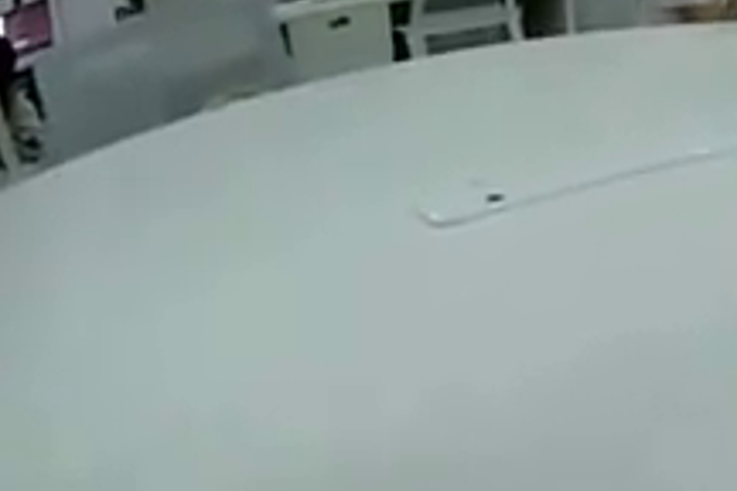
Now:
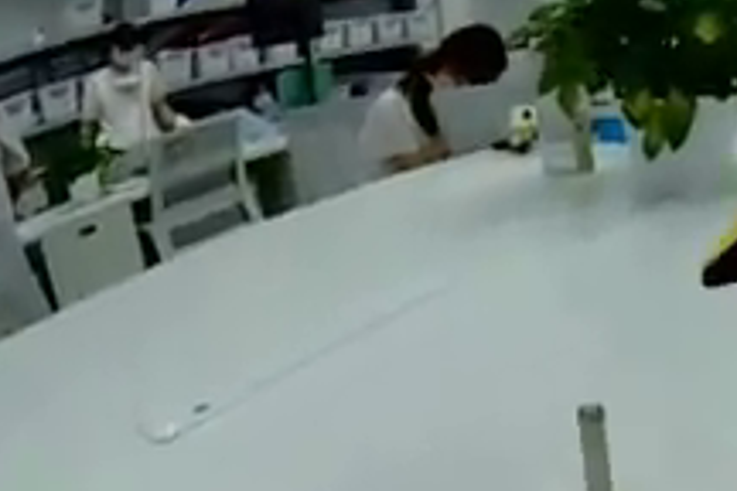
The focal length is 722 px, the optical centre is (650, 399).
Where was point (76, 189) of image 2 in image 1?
out of view
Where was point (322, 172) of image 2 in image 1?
[597, 9]
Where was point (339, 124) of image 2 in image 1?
out of view
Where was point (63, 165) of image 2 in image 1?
out of view
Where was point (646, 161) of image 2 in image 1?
out of view
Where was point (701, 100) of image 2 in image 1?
out of view
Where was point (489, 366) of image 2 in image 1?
out of view
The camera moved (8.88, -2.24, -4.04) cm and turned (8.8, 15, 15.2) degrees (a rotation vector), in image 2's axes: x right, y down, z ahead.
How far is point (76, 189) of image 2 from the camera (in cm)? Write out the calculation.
Same point in image 1: out of view, so can't triangulate
Depth by eye ≈ 245.4 cm
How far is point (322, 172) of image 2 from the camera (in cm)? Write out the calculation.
Same point in image 1: (597, 9)
Lens distortion: too large to triangulate
Depth by eye ≈ 218.7 cm
